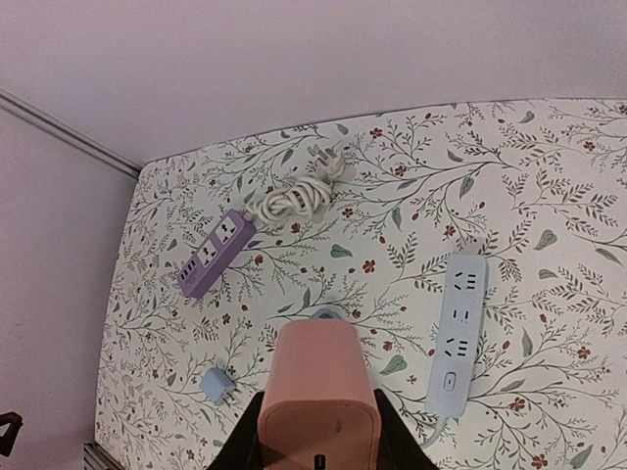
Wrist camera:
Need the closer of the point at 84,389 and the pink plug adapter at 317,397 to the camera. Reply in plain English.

In this photo, of the point at 84,389 and the pink plug adapter at 317,397, the one closer to the camera is the pink plug adapter at 317,397.

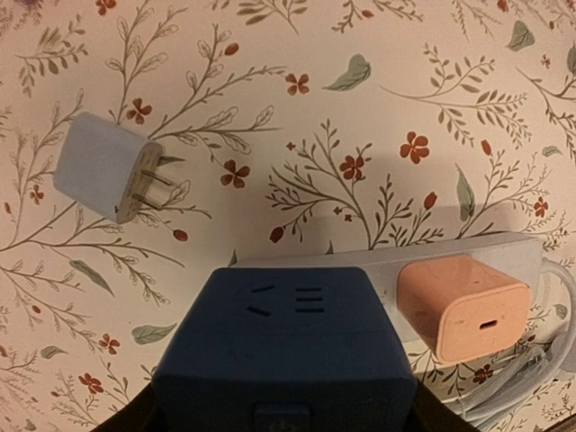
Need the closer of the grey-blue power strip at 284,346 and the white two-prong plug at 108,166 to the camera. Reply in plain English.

In this photo, of the grey-blue power strip at 284,346 and the white two-prong plug at 108,166, the one closer to the camera is the grey-blue power strip.

